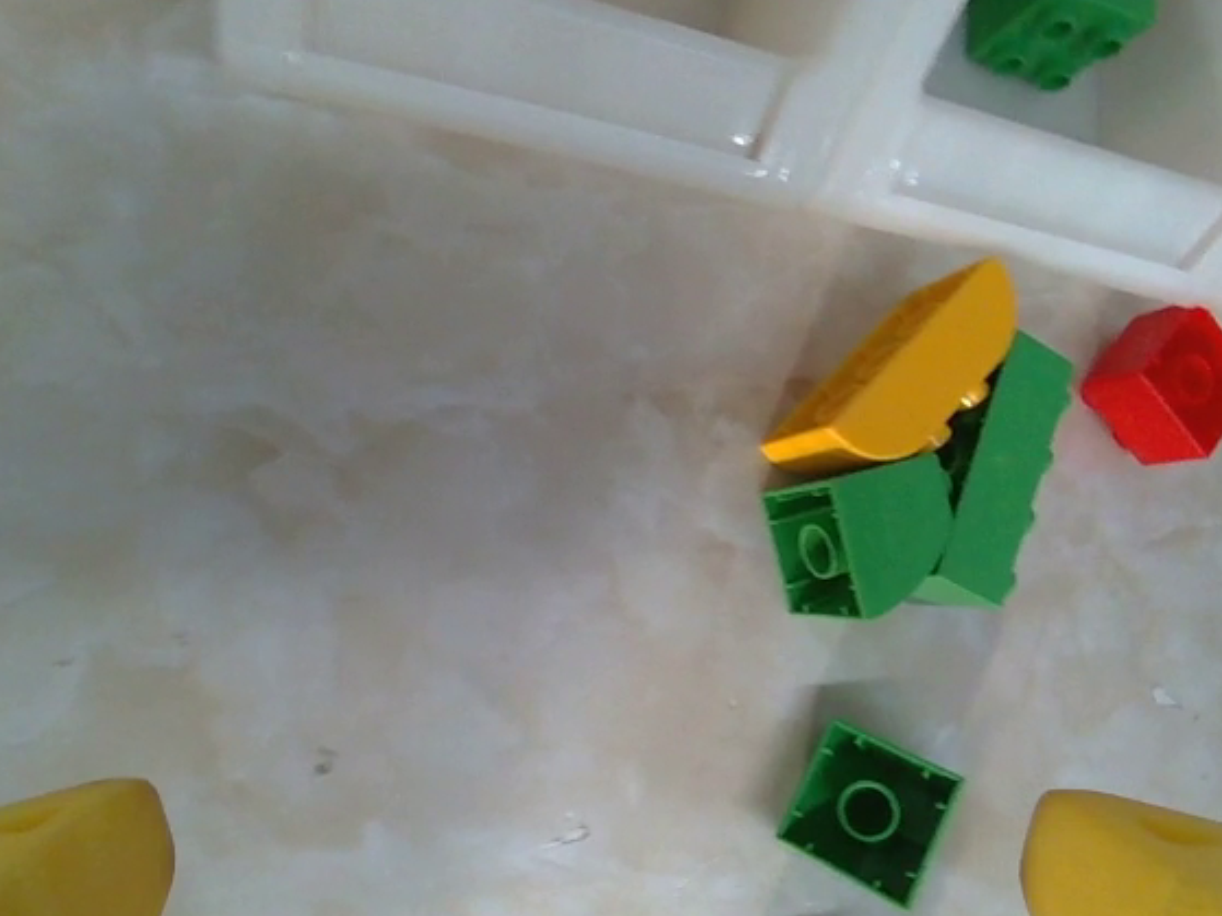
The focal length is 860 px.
teleop here, will the green brick located at column 873, row 805 fit between the pads at 60 mm open? Return a boolean. True
Tell me the distance between the camera and the red square located at column 1168, row 388. Approx. 225 mm.
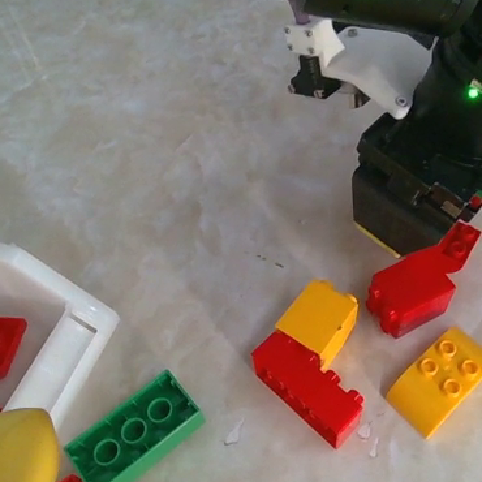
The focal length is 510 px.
teleop here, will the yellow lego located at column 426, row 392 fit between the pads at 20 mm open? Return a boolean. False
Tell me the distance between the camera and the red lego located at column 288, row 366. Approx. 274 mm.
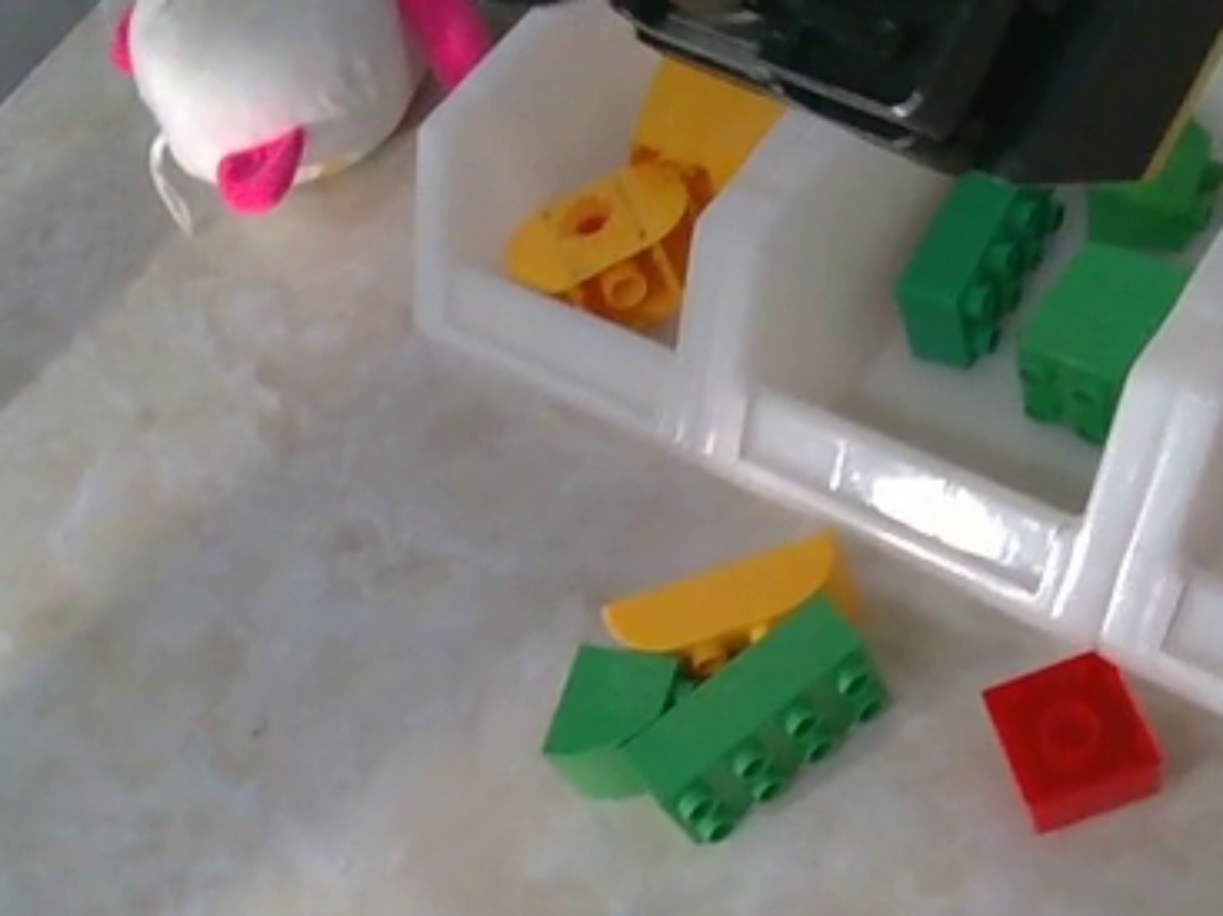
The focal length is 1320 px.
Tell me the distance between the camera and the green brick located at column 791, row 697. Approx. 316 mm.
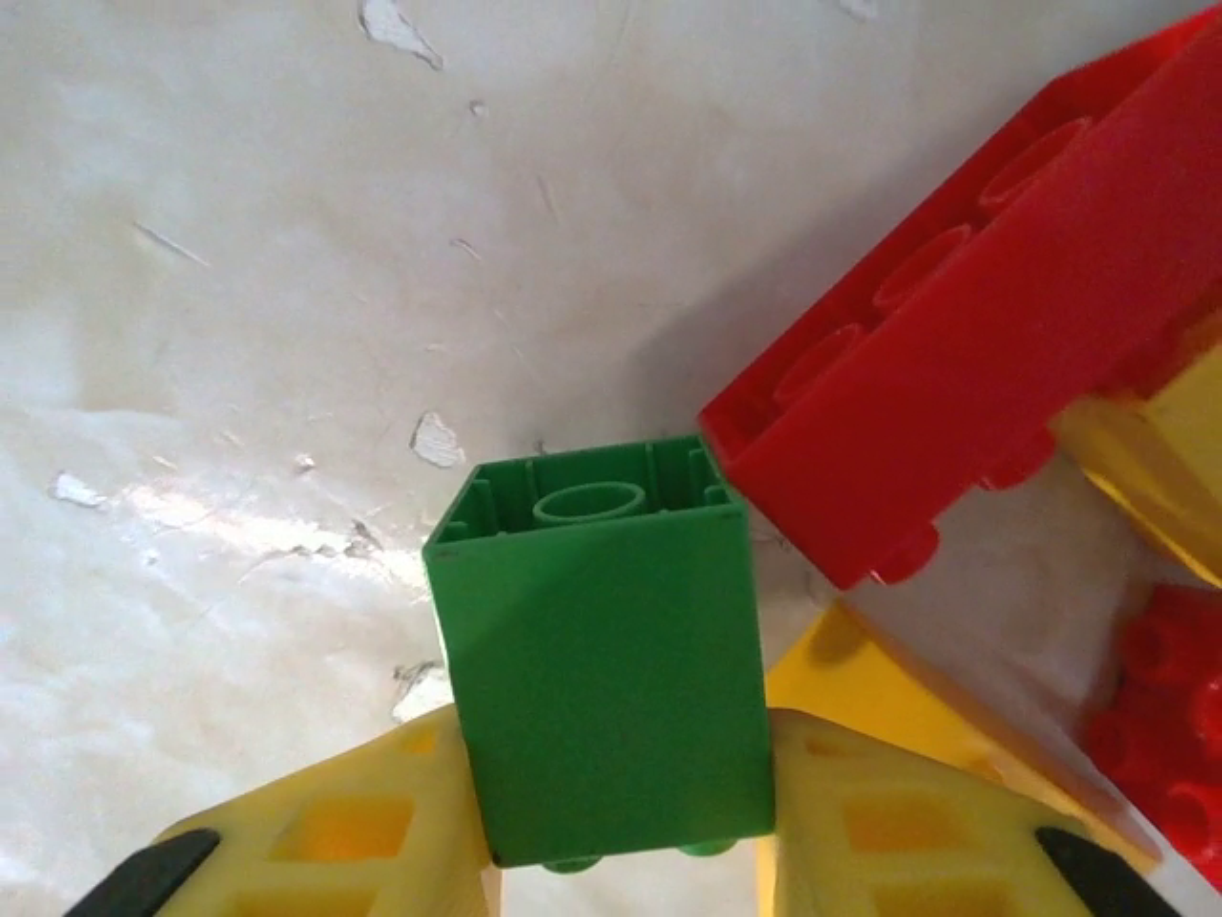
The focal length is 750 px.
Tell me the distance between the camera and the small square green plastic brick located at column 592, row 572. Approx. 75 mm.
